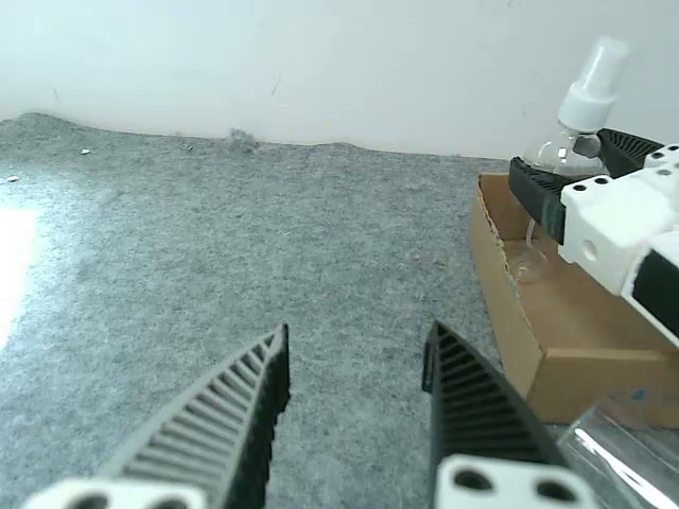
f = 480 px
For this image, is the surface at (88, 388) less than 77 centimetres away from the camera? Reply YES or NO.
YES
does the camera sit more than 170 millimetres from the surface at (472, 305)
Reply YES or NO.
YES
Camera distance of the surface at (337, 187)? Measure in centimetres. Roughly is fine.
Around 50 centimetres
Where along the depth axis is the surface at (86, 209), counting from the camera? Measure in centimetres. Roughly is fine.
Around 47 centimetres
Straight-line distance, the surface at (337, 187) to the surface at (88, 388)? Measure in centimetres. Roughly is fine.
Around 29 centimetres
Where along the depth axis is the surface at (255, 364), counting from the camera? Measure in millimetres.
Around 110 millimetres
